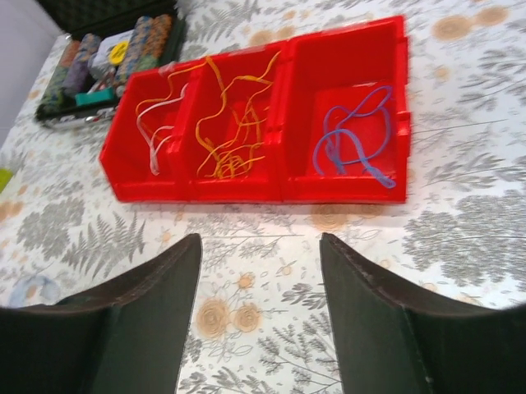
* **left or right from the fingertips to the red three-compartment tray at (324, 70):** Right.
* **remaining fingertip advance to the red three-compartment tray:** 0.282m.
